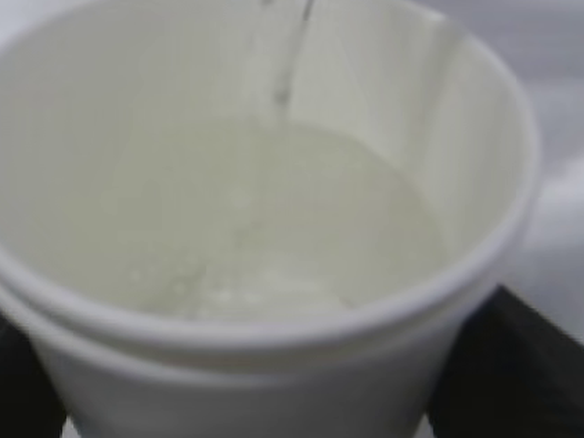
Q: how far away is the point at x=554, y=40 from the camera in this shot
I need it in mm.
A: 253 mm
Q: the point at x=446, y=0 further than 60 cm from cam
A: No
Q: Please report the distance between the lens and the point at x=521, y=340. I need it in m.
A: 0.085 m
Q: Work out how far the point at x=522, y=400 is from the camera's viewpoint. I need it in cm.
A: 8.6 cm
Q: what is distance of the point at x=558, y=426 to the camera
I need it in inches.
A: 3.1 in
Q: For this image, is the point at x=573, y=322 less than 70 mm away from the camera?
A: No
